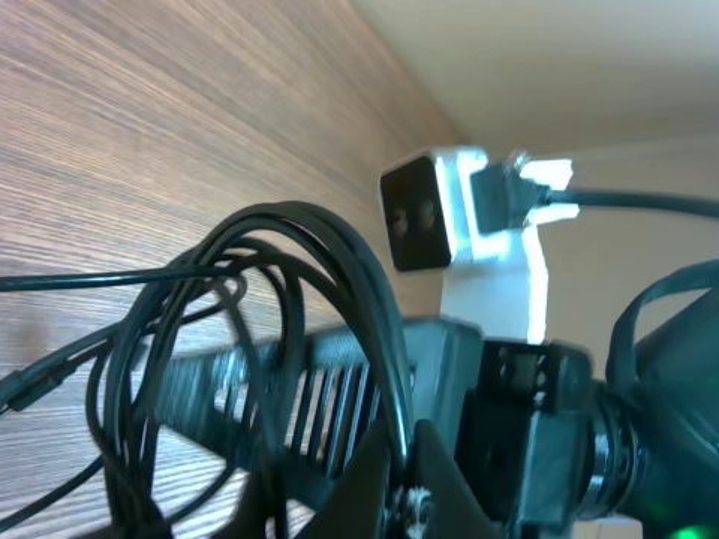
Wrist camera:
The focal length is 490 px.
In terms of distance to the camera, which is greater: the surface at [199, 390] or the surface at [128, 168]?
The surface at [128, 168]
In terms of distance to the camera, which is greater: the surface at [592, 102] or the surface at [226, 71]?
The surface at [592, 102]
In terms of distance to the camera, which is greater: the surface at [429, 30] or the surface at [471, 258]?
The surface at [429, 30]
What's the range from the camera to the surface at [712, 54]? (Unit: cm)
63.6 cm
